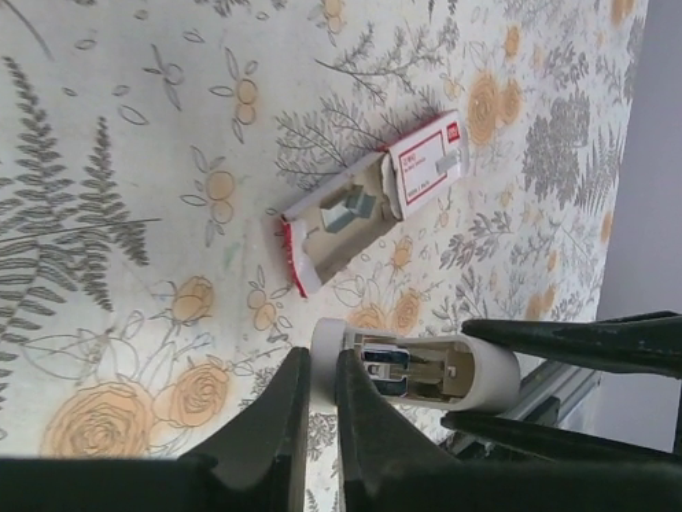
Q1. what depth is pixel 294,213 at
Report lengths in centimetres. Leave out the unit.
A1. 22.5

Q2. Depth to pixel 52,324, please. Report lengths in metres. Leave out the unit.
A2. 0.160

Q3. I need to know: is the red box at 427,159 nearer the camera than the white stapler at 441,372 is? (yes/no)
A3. no

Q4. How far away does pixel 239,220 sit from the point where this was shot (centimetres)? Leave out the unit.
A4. 21.0

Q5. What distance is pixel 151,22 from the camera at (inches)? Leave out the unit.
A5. 6.7

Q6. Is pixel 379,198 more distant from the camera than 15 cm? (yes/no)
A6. yes

